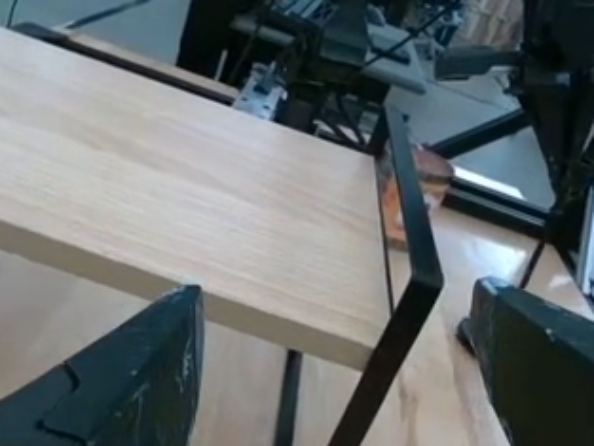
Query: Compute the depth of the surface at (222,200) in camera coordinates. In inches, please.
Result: about 10.6 in
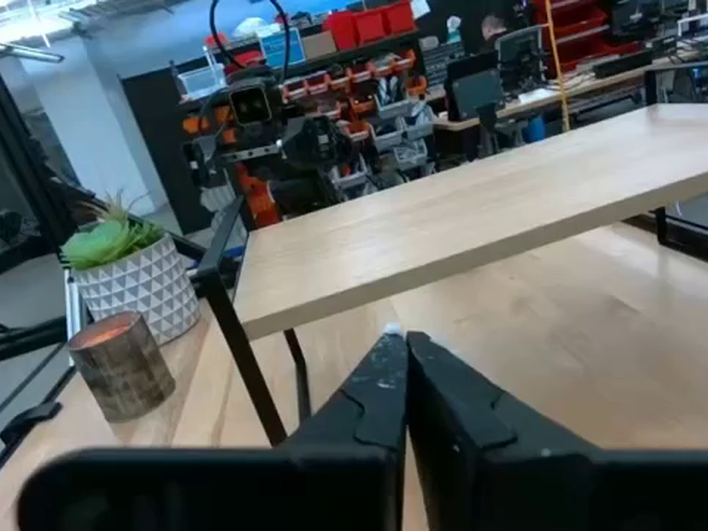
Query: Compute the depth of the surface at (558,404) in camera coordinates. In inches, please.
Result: about 13.2 in
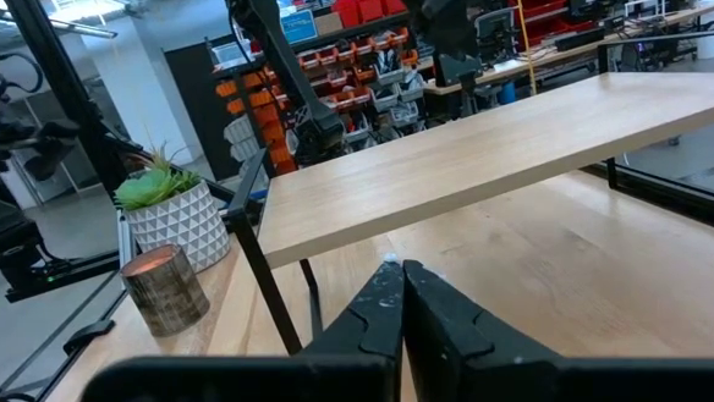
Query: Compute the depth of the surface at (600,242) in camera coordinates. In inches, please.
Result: about 15.9 in
